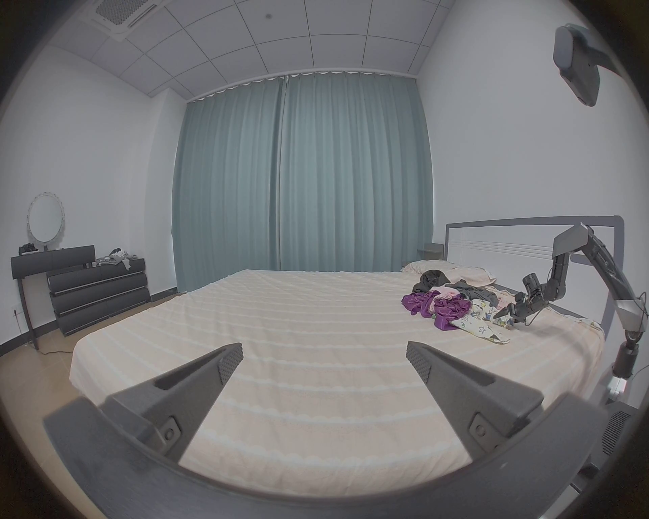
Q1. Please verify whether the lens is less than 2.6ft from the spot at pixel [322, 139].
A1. No.

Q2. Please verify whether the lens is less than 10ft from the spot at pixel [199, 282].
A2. Yes.

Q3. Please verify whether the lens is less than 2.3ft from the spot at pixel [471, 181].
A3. No.

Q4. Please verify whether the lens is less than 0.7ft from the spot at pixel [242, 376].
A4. No.

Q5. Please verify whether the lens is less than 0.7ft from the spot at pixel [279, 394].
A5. No.

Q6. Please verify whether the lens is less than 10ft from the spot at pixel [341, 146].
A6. Yes.

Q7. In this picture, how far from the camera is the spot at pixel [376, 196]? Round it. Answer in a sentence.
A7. The scene depth at the spot at pixel [376, 196] is 6ft.

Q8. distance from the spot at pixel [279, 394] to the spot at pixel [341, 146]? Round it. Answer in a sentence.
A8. The vector from the spot at pixel [279, 394] to the spot at pixel [341, 146] has a length of 7ft.

